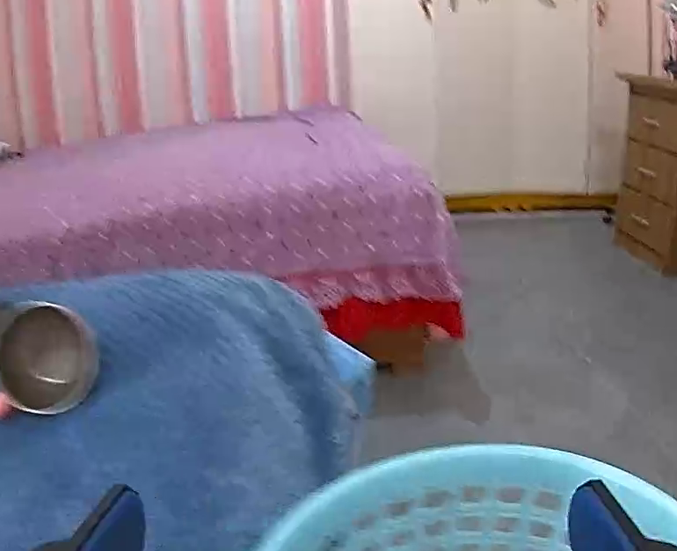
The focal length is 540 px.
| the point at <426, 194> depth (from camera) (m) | 1.09 |
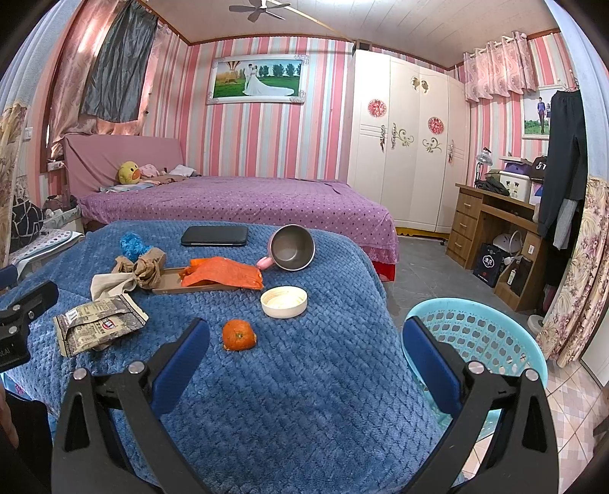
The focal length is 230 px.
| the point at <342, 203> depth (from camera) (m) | 1.23 |
